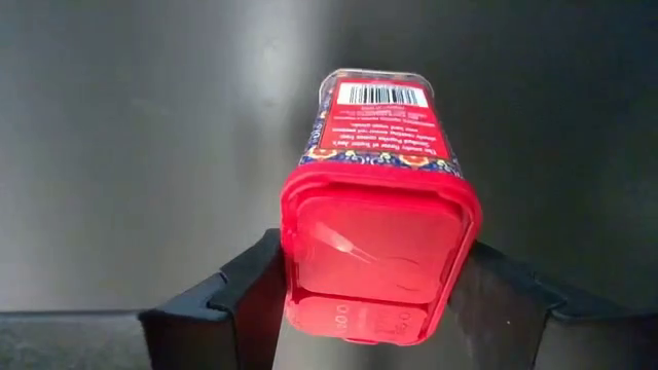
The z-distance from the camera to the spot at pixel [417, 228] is 3.0 in.
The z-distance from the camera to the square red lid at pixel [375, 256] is 3.2 in.
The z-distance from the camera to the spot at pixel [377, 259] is 3.2 in.
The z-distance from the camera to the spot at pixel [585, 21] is 5.9 in.
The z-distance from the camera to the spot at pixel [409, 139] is 3.5 in.
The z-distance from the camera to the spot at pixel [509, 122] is 6.5 in.
